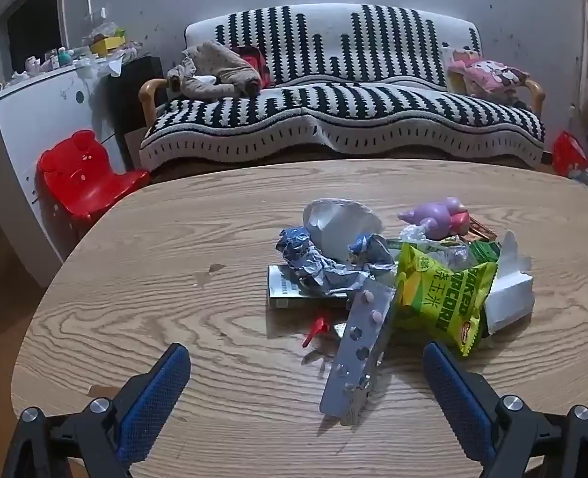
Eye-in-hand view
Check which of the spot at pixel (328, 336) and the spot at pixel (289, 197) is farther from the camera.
the spot at pixel (289, 197)
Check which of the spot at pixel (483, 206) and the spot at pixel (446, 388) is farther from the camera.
the spot at pixel (483, 206)
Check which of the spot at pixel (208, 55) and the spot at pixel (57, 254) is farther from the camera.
the spot at pixel (208, 55)
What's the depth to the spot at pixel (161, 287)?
approximately 31.4 cm
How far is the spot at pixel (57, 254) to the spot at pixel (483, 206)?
approximately 135.5 cm
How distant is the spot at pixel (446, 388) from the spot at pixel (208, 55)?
approximately 139.3 cm
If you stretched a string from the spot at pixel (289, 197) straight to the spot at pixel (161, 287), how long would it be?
approximately 23.2 cm
